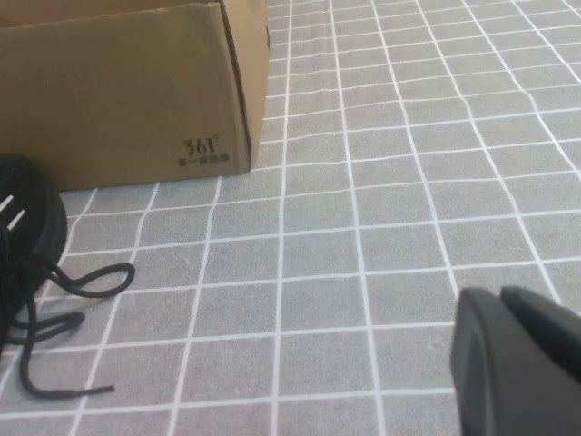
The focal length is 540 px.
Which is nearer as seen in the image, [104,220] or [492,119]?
[104,220]

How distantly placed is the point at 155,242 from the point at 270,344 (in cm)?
12.0

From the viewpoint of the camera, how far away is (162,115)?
14.46 inches

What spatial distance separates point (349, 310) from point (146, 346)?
11.0 cm

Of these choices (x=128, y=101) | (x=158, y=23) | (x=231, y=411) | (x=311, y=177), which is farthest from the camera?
(x=311, y=177)

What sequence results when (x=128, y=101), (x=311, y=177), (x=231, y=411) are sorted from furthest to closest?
1. (x=311, y=177)
2. (x=128, y=101)
3. (x=231, y=411)

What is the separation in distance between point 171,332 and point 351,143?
20.7cm

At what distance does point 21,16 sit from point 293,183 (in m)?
0.326

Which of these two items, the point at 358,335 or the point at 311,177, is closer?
the point at 358,335

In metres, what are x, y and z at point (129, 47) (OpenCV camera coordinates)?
(-0.094, -0.108, 0.335)

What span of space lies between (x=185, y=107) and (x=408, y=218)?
0.163 metres

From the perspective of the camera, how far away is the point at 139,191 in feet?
1.339

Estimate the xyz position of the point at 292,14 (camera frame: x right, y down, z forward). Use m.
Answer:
(0.011, -0.250, 0.653)

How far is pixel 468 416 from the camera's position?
0.104m

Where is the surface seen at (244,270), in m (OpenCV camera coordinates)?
(-0.023, 0.028, 0.329)

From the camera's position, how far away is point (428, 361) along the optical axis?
0.868ft

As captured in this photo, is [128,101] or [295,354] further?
[128,101]

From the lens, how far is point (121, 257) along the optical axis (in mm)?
353

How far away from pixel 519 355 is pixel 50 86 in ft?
1.136

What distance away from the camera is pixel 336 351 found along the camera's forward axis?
0.903 ft

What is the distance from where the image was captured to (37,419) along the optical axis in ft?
0.879

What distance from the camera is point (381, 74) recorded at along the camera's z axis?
0.505 metres

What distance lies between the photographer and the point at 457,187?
365 mm
